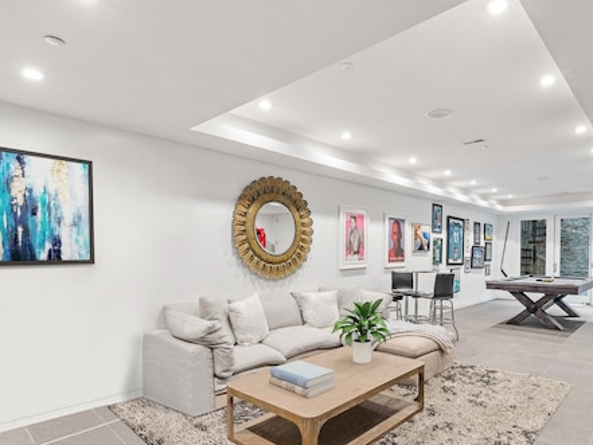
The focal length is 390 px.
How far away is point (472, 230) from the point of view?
920cm

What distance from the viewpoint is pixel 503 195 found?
29.2 feet

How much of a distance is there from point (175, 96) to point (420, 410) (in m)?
2.99

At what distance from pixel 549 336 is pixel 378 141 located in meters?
4.03

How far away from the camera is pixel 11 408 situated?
306 cm

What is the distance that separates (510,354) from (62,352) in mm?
4818

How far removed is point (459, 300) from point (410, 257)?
2.56 m

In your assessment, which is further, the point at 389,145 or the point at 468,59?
the point at 389,145

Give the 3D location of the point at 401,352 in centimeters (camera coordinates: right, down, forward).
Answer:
(104, 129, 368)

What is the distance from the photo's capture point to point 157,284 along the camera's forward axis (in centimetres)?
385

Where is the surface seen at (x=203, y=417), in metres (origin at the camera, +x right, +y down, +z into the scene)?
(-0.71, 1.52, 3.05)

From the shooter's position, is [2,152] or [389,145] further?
[389,145]

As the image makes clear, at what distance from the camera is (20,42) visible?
7.45 feet

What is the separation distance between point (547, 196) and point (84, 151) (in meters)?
9.27

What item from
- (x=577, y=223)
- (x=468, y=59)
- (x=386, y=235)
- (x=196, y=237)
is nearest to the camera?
(x=468, y=59)

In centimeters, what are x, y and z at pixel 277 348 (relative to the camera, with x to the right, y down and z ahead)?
(-17, 123, 377)

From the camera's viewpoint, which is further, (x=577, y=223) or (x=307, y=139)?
(x=577, y=223)

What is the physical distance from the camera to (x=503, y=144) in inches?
184

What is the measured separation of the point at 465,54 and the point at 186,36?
1800mm

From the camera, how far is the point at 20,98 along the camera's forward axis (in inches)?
121

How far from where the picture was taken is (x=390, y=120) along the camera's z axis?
13.2 ft

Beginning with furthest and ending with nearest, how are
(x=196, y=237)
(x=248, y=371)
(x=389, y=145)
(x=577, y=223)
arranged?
(x=577, y=223), (x=389, y=145), (x=196, y=237), (x=248, y=371)

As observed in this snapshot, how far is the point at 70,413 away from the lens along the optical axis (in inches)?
129
